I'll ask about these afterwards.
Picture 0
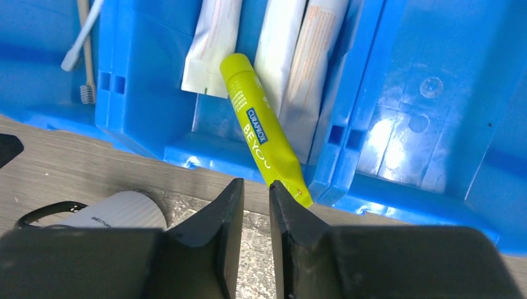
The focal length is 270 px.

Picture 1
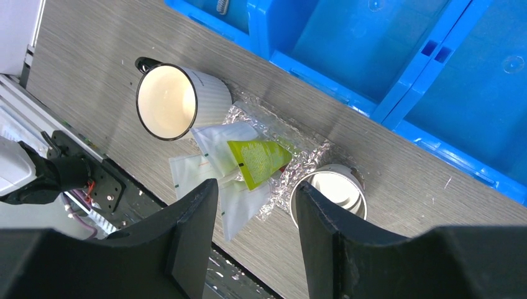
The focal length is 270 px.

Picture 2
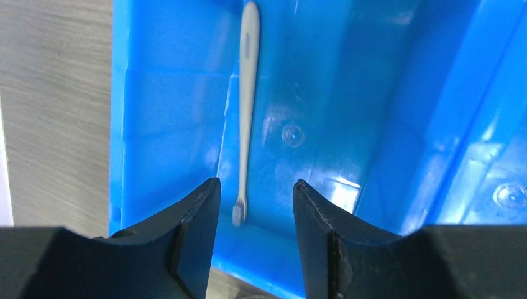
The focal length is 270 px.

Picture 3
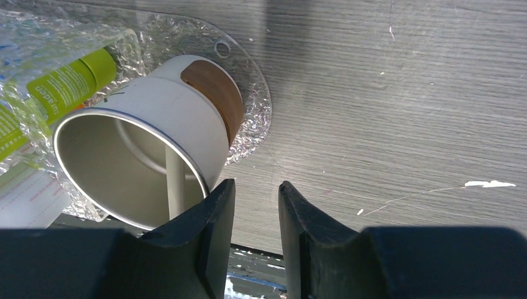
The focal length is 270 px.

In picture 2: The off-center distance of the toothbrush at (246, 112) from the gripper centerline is 0.8cm left.
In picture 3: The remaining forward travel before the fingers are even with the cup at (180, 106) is 0.9cm.
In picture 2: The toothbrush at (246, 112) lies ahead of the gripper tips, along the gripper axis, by 8.5cm.
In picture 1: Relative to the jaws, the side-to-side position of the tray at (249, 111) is 0.9cm left.
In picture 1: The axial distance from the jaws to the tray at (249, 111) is 14.8cm.
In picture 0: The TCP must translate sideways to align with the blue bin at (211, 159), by 4.0cm left.
